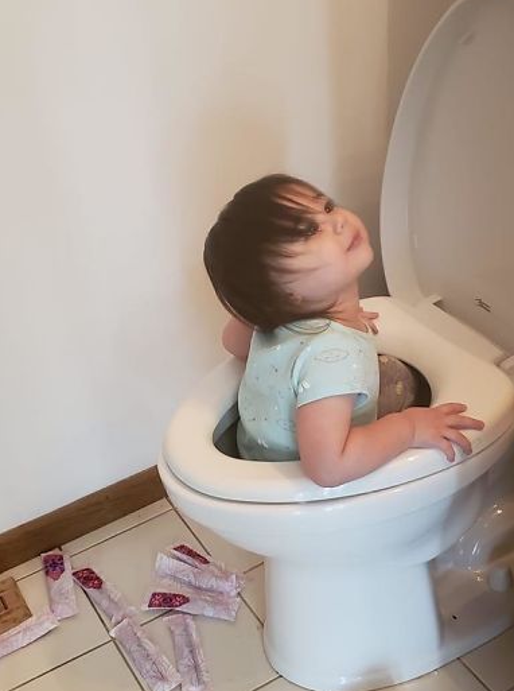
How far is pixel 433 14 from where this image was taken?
147 centimetres

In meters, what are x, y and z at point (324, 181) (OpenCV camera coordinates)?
(0.11, -0.27, 1.53)

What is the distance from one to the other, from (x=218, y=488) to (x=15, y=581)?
66 centimetres

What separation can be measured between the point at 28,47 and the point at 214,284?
42 cm

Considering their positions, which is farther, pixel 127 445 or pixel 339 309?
pixel 127 445

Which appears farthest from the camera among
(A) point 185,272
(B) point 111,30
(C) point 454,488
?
(A) point 185,272

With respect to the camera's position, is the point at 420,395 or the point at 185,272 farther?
the point at 185,272

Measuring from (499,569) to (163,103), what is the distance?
809mm

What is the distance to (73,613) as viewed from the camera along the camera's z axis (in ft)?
4.84

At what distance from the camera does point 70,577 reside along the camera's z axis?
1533 millimetres

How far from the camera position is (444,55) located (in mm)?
1150

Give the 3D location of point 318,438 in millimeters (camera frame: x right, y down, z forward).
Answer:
(66, 100, 1011)

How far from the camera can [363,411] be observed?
1.12m

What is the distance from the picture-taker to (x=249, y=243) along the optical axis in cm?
103

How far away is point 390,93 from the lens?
5.01ft

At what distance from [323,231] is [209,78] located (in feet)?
1.40

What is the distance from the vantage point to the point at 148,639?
1.41 meters

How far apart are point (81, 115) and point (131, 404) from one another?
0.49 m

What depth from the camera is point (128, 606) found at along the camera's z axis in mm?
1473

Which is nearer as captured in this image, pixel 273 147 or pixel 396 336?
pixel 396 336

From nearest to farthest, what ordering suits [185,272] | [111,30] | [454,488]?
1. [454,488]
2. [111,30]
3. [185,272]

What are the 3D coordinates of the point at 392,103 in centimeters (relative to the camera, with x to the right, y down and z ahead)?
(22, -39, 154)

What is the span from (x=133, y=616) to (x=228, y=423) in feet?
1.37
